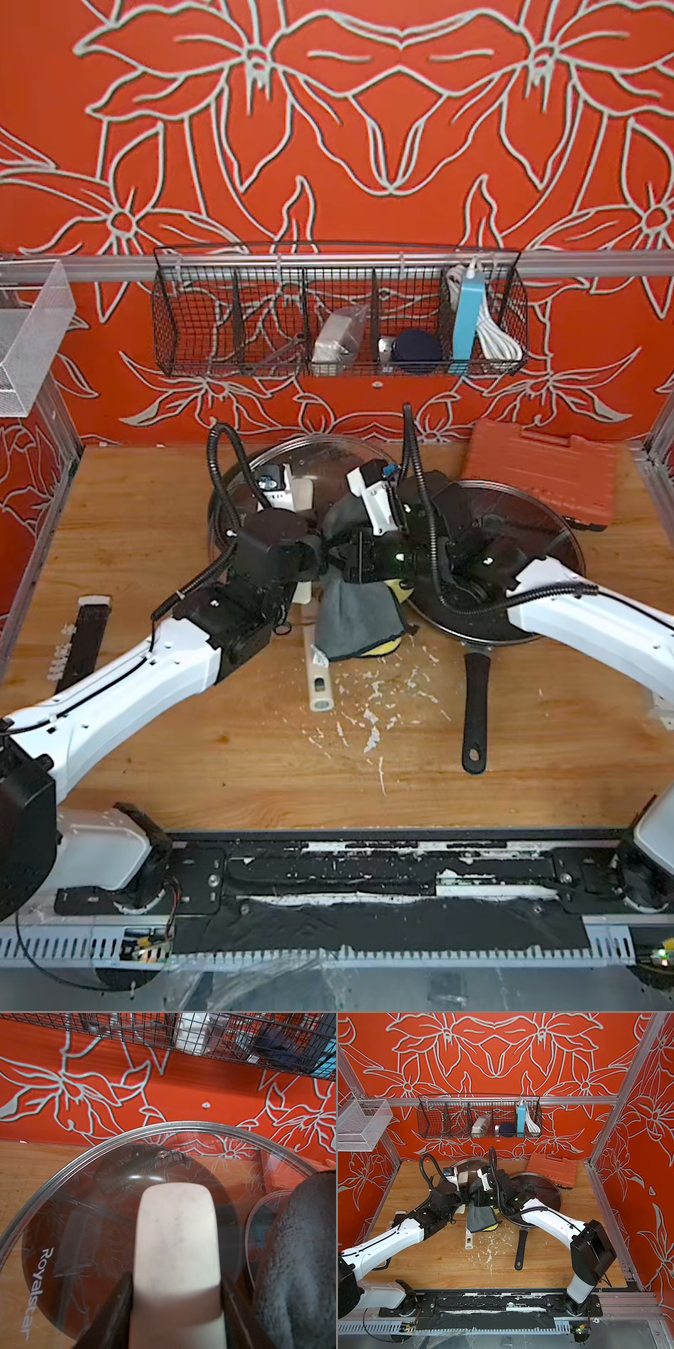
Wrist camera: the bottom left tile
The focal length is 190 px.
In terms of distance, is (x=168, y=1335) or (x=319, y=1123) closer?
(x=168, y=1335)

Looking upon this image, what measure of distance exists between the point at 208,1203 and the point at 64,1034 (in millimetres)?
421

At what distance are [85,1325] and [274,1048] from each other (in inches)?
14.70

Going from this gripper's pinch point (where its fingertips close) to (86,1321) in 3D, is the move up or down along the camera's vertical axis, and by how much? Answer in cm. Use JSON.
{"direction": "down", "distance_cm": 5.8}

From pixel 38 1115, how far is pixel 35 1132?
0.049 metres

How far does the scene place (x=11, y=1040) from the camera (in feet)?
1.139

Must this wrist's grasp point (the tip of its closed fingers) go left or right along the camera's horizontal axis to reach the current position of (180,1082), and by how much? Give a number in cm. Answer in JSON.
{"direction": "right", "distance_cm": 2.6}

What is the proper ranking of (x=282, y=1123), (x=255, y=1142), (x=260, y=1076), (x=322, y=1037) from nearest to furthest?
(x=255, y=1142), (x=322, y=1037), (x=260, y=1076), (x=282, y=1123)

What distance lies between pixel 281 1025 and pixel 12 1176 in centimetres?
52.1

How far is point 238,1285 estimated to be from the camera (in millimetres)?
165

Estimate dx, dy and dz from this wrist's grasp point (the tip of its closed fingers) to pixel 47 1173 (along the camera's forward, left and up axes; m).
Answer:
(0.325, 0.266, 0.064)

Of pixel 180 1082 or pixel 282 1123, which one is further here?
pixel 282 1123

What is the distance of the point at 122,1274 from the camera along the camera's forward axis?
133 mm

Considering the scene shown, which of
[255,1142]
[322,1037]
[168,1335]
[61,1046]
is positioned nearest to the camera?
[168,1335]

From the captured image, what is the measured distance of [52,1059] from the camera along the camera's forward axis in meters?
0.373

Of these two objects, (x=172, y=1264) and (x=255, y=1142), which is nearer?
(x=172, y=1264)

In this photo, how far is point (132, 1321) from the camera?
76mm

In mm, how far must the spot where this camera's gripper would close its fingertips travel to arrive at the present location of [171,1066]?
407

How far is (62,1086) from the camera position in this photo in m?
0.409

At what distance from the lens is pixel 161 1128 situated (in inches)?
7.65

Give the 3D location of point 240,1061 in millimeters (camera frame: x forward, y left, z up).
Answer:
(264, -106, 163)

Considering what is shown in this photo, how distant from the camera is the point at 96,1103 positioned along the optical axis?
439 millimetres

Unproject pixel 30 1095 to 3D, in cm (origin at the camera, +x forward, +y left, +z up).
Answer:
(41.6, 29.8, 17.5)

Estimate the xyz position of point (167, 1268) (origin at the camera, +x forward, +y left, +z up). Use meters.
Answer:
(0.082, 0.000, -0.035)

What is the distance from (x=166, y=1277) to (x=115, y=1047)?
0.414 meters

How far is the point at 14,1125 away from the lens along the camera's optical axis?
1.518ft

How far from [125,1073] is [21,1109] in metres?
0.257
